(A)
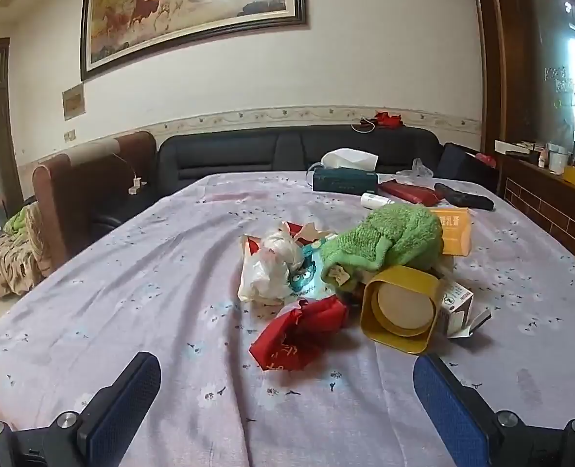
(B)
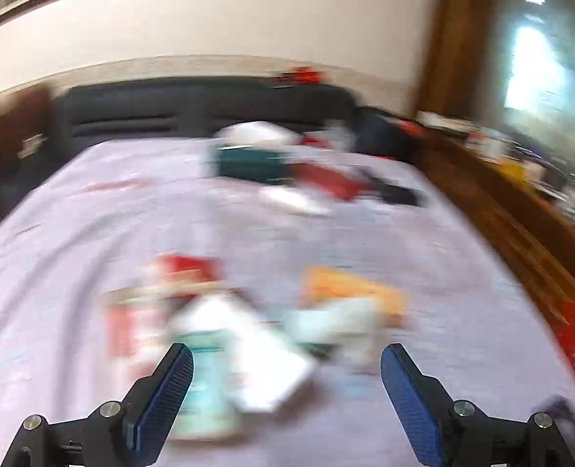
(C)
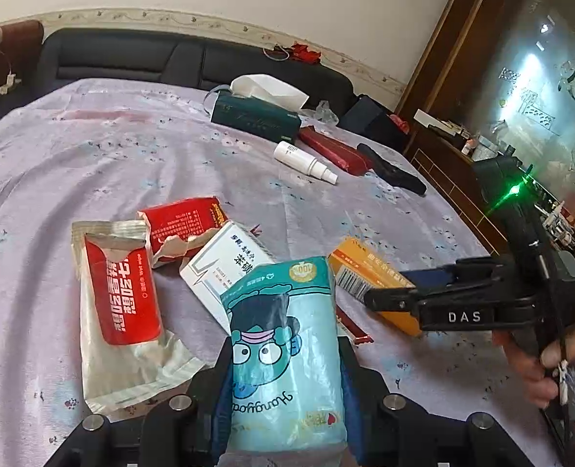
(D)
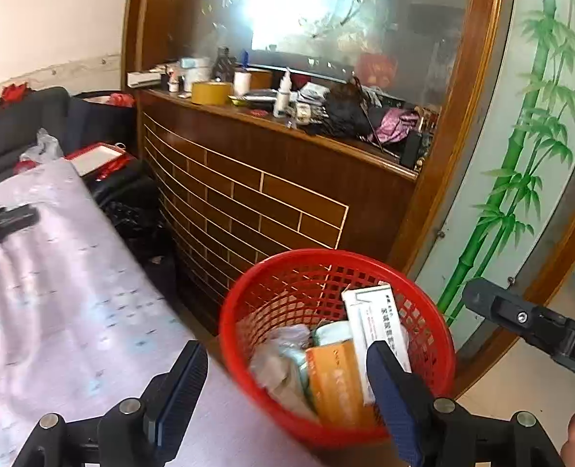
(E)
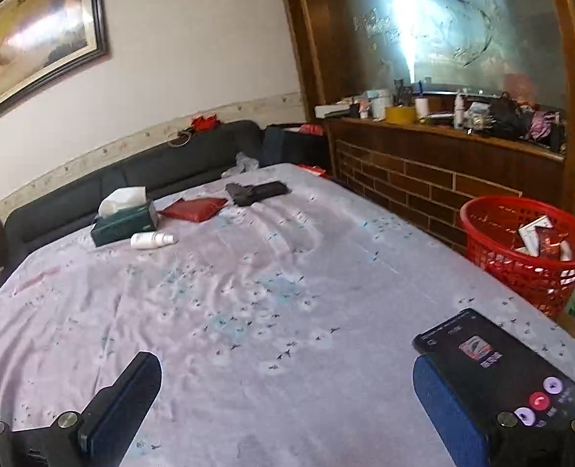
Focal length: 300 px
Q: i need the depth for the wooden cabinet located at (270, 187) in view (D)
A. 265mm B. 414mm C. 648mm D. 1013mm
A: C
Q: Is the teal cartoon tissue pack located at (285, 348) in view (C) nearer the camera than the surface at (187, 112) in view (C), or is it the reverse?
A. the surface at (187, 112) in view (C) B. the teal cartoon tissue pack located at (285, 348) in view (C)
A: B
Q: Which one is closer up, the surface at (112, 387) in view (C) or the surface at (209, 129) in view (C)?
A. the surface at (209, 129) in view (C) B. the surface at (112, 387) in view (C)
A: B
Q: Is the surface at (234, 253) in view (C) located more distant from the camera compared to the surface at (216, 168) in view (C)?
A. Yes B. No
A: B
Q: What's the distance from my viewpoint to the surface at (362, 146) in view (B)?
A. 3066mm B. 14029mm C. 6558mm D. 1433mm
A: D
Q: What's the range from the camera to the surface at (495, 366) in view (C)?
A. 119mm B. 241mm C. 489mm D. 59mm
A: B
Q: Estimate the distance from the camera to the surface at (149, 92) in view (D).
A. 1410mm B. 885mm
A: B
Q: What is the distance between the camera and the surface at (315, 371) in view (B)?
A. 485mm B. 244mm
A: B
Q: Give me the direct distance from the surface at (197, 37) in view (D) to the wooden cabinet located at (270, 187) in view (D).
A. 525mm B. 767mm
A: B
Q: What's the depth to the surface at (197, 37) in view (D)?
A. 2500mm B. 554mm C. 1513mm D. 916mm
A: D
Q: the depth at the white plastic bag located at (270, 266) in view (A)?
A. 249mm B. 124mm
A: A
